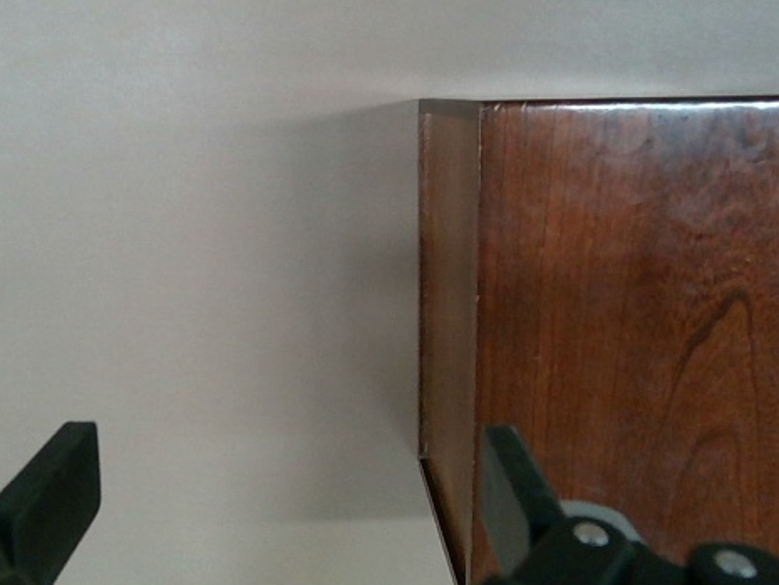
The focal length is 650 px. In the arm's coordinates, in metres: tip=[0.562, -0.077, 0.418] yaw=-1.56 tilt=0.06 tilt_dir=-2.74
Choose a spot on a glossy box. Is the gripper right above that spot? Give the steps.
Glossy box: at (644, 326)
Where the gripper would land: (308, 215)
Error right in the picture ≈ 0.204 m
Error up in the picture ≈ -0.040 m
Picture right, in the arm's axes = (cos(yaw), sin(yaw)) = (cos(-1.56), sin(-1.56)) = (0.011, -1.000)
Picture up, in the arm's axes = (-sin(yaw), cos(yaw)) = (1.000, 0.011)
Move = error right * picture right + error up * picture up = 0.204 * (0.011, -1.000) + (-0.040) * (1.000, 0.011) = (-0.038, -0.204) m
New position = tip + move = (0.562, -0.077) + (-0.038, -0.204) = (0.524, -0.281) m
Distance to move = sqrt((-0.038)^2 + (-0.204)^2) = 0.208 m
Lined up (within 0.02 m)? 0.208 >= 0.02, so no
